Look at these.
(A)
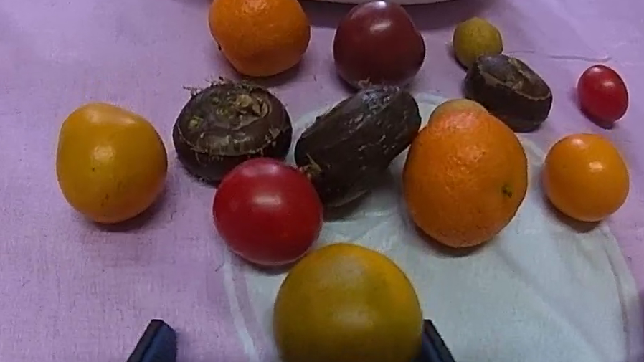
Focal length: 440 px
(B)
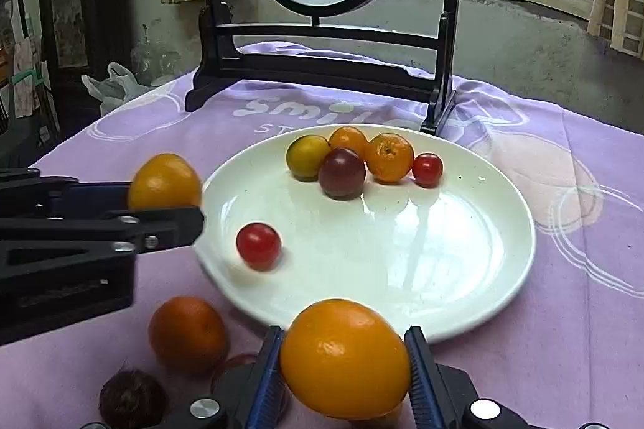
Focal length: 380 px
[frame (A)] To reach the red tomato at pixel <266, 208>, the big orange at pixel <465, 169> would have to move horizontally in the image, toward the left.
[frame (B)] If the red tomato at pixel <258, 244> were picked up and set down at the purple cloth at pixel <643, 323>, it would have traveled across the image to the right.
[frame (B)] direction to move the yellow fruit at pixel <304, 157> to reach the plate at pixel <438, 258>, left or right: right
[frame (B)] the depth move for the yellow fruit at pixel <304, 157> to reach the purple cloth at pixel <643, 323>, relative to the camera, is closer
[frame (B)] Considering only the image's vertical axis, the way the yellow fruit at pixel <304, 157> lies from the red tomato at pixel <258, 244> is up.
